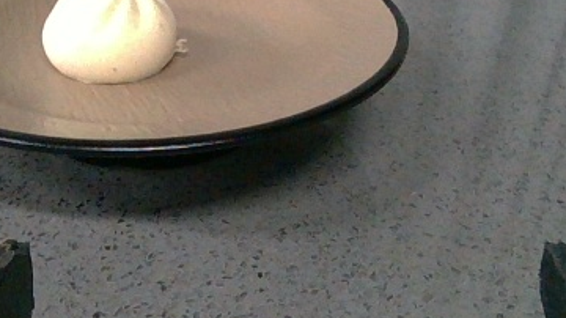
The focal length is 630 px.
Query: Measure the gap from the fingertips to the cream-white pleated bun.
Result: About 170mm
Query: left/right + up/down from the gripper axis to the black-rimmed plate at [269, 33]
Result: Right by 14mm, then down by 48mm
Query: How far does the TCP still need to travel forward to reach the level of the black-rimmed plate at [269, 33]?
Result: About 213mm
